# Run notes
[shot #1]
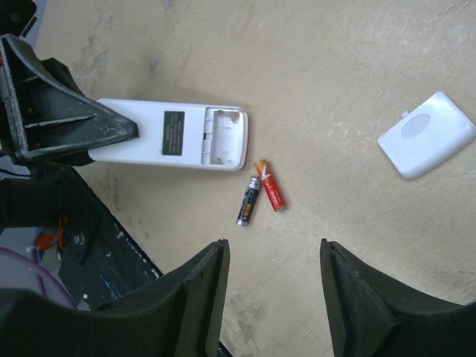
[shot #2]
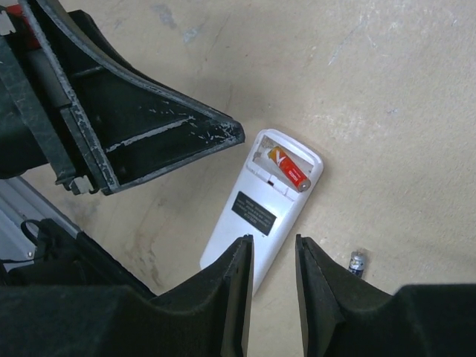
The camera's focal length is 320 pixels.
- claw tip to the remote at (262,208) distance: 8.5 cm
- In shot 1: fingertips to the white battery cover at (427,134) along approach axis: 7.4 cm
